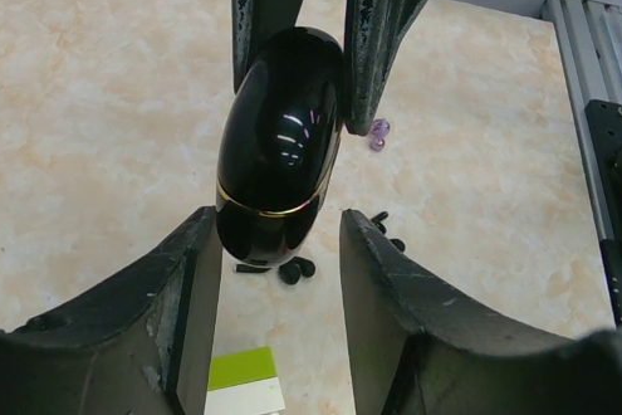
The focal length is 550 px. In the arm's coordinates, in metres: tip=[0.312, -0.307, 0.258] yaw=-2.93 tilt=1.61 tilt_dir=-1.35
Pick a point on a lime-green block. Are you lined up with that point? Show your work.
Lime-green block: at (239, 367)
Spot straight below the gripper: (276, 223)
Gap right in the picture ~ -0.010 m
Gap up in the picture ~ 0.040 m (measured in the arm's xy plane; from this camera angle, the point appears below the landing spot)
Picture right, in the arm's axes = (cos(yaw), sin(yaw)) = (cos(-2.93), sin(-2.93)) = (-0.978, -0.210)
Picture up, in the arm's axes = (-sin(yaw), cos(yaw)) = (0.210, -0.978)
Move = gap right * picture right + gap up * picture up = -0.010 * (-0.978, -0.210) + 0.040 * (0.210, -0.978) = (0.018, -0.037) m
Goal = tip + move = (0.312, -0.307) + (0.018, -0.037) = (0.330, -0.344) m
Distance to move = sqrt(0.018**2 + (-0.037)**2) = 0.041 m
Lined up (within 0.02 m)? 0.041 >= 0.02, so no
